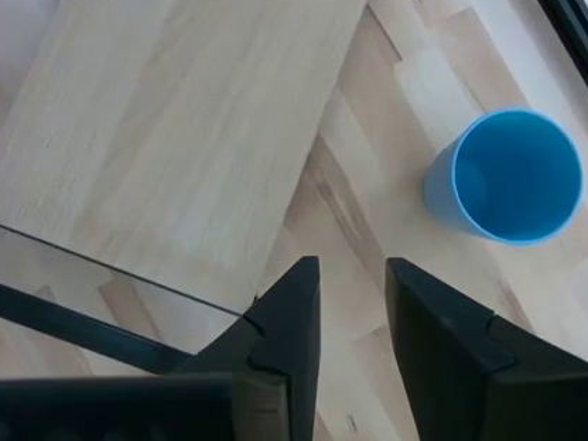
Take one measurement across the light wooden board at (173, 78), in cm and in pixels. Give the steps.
Actual span: about 19.1 cm
Edges: (48, 31), (314, 131)
Span in the image = sqrt((314 - 48)^2 + (131 - 31)^2) = 284 px
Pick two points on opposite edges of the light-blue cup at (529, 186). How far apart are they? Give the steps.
Actual span: about 8.2 cm
Edges: (448, 146), (576, 210)
Span in the image = sqrt((576 - 448)^2 + (210 - 146)^2) = 143 px
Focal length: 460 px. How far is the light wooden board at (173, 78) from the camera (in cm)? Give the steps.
Depth = focal length * actual span / span in the image = 460 * 19.1 / 284 = 30.9 cm
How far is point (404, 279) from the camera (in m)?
0.094
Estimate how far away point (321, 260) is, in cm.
35.1
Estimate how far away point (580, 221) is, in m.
0.365
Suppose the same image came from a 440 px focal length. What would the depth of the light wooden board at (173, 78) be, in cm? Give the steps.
Depth = focal length * actual span / span in the image = 440 * 19.1 / 284 = 29.6 cm
